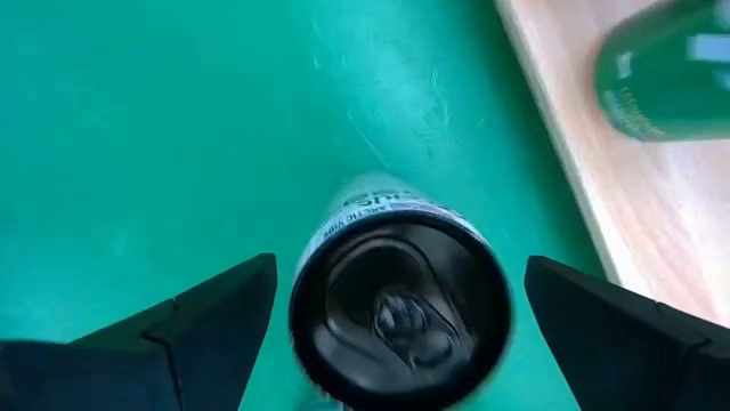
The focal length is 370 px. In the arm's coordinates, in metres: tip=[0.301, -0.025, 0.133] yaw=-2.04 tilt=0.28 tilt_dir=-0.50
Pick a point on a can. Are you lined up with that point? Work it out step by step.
Can: pixel (402, 313)
Going straight down, the gripper lands at: (404, 270)
Error right in the picture ≈ -0.002 m
Error up in the picture ≈ -0.007 m
Picture right, in the arm's axes = (cos(yaw), sin(yaw)) = (cos(-2.04), sin(-2.04)) = (-0.452, -0.892)
Picture up, in the arm's axes = (-sin(yaw), cos(yaw)) = (0.892, -0.452)
Move = error right × picture right + error up × picture up = -0.002 × (-0.452, -0.892) + (-0.007) × (0.892, -0.452) = (-0.005, 0.005) m
Goal = tip + move = (0.301, -0.025) + (-0.005, 0.005) = (0.296, -0.020) m
Length of the move = √((-0.005)² + 0.005²) = 0.007 m
Lined up (within 0.02 m)? 0.007 < 0.02, so yes
